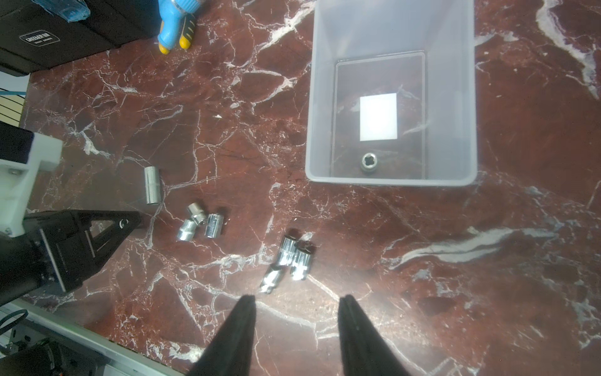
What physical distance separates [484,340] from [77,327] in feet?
1.639

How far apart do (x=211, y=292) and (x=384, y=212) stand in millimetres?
217

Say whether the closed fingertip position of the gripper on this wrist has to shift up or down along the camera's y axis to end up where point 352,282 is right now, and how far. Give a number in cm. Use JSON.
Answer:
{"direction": "down", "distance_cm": 3.9}

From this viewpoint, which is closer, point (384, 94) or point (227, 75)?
point (384, 94)

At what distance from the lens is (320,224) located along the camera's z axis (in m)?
0.226

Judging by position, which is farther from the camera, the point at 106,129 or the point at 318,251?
the point at 106,129

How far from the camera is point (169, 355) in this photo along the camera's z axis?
261 millimetres

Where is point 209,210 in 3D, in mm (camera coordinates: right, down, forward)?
(-108, 29, 268)

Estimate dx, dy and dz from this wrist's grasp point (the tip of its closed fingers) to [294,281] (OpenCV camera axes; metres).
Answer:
(-0.001, 0.045, 0.132)

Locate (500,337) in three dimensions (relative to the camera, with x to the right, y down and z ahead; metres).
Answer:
(0.169, 0.116, 0.173)

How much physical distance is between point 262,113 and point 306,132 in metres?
0.061

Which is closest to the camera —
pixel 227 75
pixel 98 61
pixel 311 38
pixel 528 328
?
pixel 528 328

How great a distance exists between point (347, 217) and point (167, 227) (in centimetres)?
23.6

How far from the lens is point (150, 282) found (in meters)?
0.283

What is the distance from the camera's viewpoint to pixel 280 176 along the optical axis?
24.5cm

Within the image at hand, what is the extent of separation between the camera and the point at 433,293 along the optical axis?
190 mm

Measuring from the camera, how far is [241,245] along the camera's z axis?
25.0 centimetres

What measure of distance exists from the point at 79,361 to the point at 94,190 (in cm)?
22.2

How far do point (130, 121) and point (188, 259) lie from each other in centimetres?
22.6

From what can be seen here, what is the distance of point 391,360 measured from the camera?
0.061m

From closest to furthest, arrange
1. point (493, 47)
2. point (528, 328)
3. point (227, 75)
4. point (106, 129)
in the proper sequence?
1. point (528, 328)
2. point (493, 47)
3. point (227, 75)
4. point (106, 129)

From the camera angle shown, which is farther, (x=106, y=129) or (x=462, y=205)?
(x=106, y=129)

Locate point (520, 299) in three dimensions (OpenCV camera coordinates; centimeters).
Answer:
(18.4, 8.6, 17.3)

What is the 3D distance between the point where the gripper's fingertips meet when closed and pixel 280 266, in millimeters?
136

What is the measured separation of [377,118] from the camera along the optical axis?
0.720 ft

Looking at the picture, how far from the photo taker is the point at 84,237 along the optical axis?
20.7 cm

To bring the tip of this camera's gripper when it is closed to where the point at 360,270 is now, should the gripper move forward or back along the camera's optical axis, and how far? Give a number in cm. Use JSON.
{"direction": "forward", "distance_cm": 11.5}
